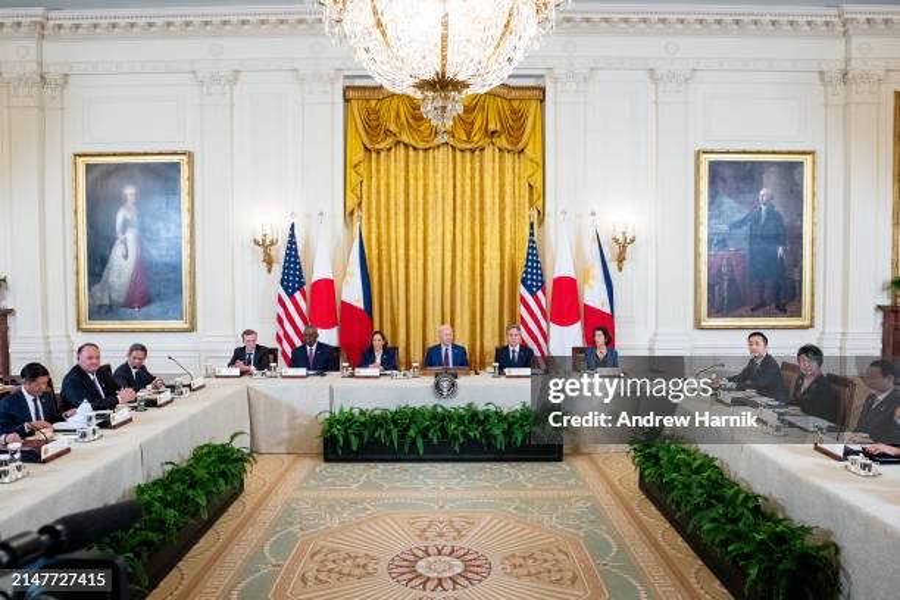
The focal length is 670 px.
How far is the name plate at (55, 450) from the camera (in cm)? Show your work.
Edge pixels: (40, 455), (70, 443)
Real span ≈ 20.2 cm
Span in the image = √((70 - 40)² + (455 - 443)²) = 32 px
Distance = focal length · real span / span in the image = 670 · 20.2 / 32 = 422.9 cm
